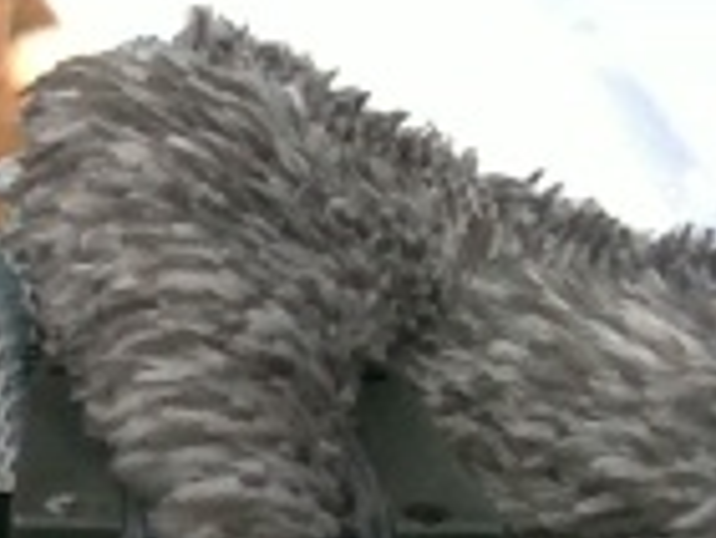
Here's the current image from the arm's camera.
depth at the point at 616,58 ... 13.1 in
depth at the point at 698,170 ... 12.4 in
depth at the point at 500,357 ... 4.1 in
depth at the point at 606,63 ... 13.0 in
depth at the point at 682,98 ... 12.9 in
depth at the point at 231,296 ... 3.6 in
